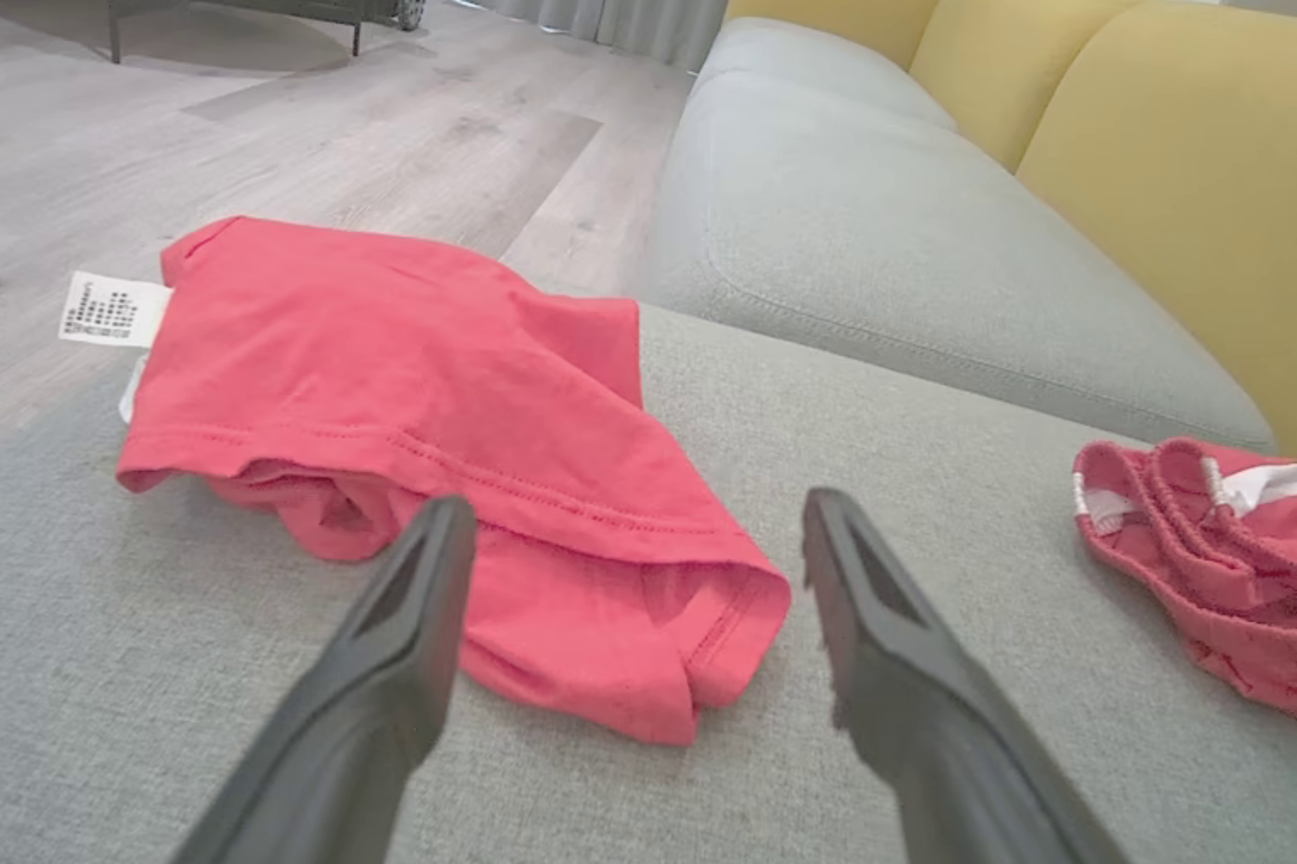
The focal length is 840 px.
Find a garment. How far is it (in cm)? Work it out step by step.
Pixel: (370, 380)
Opposite edges: (146, 366), (767, 561)
Apparent size = √((767 − 146)² + (561 − 366)²) = 651 px
Real size ≈ 21.0 cm
Distance from the camera = focal length × real size ÷ apparent size = 840 × 21.0 ÷ 651 = 27.1 cm
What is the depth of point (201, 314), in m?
0.280
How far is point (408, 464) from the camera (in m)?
0.242
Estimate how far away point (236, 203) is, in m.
1.255
